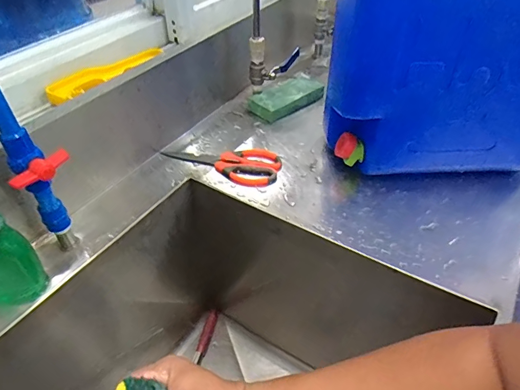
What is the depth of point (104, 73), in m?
0.615
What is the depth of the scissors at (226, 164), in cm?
68.1
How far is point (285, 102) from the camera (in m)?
0.799
